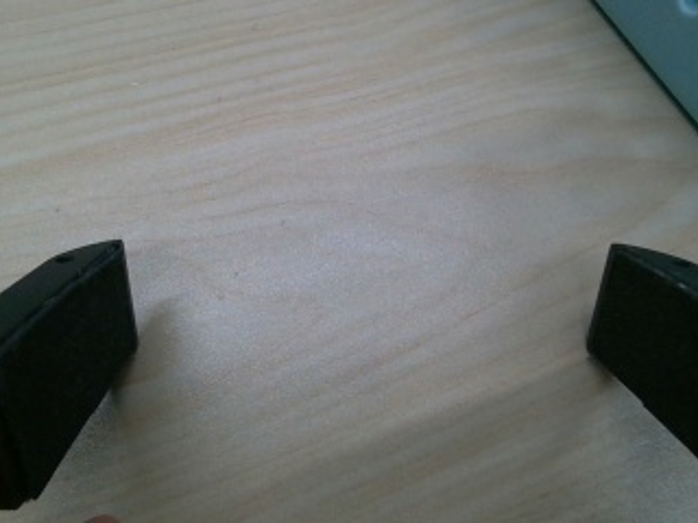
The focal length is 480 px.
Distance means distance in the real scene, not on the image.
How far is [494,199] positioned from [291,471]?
7.6 cm

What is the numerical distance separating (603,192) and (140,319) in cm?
11.2

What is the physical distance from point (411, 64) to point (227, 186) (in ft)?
0.20

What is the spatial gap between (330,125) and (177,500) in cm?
9.1

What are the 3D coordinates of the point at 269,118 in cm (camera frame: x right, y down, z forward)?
(-2.1, -3.7, 12.1)

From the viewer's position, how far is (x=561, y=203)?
0.12 meters

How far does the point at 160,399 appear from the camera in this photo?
0.09 meters

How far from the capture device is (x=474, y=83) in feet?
0.42

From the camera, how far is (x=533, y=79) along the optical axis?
5.17 inches

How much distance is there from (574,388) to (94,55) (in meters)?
0.14

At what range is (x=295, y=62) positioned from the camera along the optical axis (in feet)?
0.42

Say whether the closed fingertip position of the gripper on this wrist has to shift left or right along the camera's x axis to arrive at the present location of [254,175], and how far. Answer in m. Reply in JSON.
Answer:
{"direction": "left", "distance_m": 0.028}

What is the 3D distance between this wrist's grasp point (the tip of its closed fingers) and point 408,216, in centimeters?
1.5

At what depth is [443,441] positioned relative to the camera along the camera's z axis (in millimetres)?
93

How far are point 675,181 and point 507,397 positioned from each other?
0.238 feet

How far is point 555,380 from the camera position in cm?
9.9

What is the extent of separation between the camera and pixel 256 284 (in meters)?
0.10

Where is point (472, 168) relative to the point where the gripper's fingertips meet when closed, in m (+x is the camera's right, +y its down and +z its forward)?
(0.025, -0.025, 0.007)

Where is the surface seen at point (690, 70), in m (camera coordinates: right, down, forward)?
(0.085, -0.048, 0.121)

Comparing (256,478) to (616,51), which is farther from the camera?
(616,51)

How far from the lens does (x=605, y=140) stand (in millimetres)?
124

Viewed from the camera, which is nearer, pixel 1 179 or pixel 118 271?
pixel 118 271

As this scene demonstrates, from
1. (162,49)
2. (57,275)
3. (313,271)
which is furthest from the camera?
(162,49)

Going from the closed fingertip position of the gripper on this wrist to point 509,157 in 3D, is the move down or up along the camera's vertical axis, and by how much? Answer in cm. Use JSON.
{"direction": "up", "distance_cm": 2.8}

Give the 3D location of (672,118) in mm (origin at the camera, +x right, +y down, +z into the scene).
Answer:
(86, -38, 129)

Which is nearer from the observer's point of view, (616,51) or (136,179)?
(136,179)

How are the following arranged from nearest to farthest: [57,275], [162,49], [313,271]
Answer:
[57,275], [313,271], [162,49]
